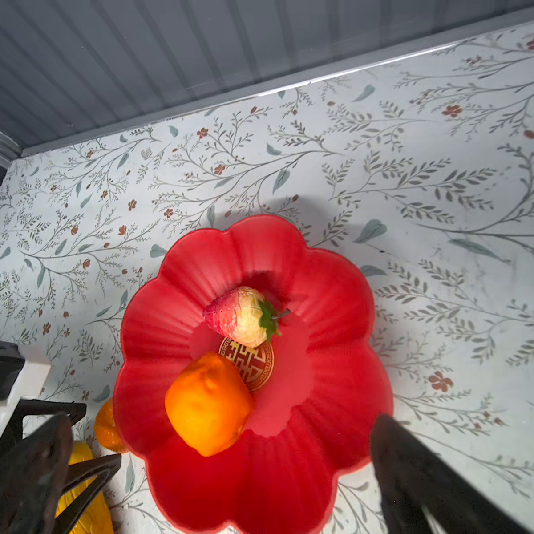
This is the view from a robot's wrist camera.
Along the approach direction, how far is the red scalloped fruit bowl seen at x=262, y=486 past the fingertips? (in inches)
3.0
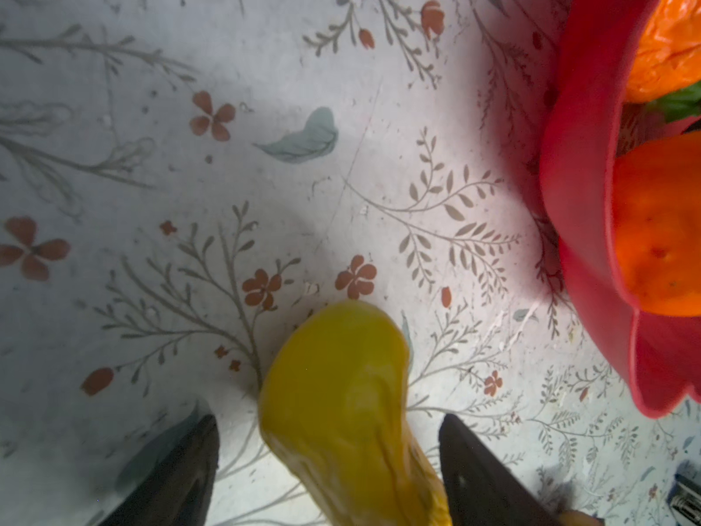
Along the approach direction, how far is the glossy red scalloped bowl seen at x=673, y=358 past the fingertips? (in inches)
2.3
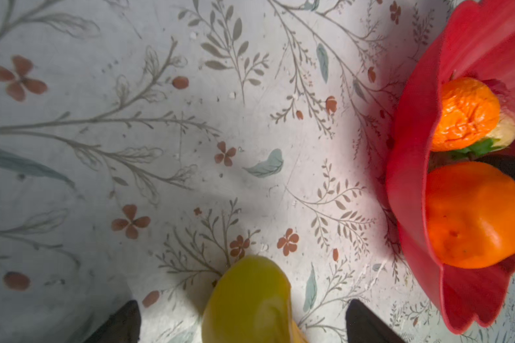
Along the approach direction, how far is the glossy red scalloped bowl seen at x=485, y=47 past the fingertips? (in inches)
6.3
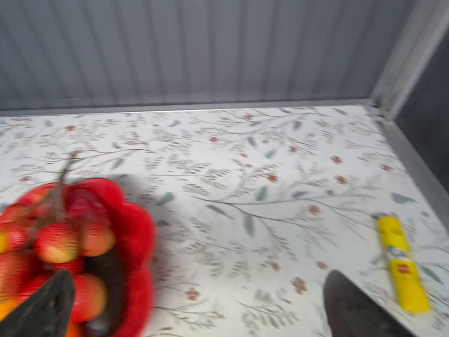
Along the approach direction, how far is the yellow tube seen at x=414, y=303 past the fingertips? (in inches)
3.9
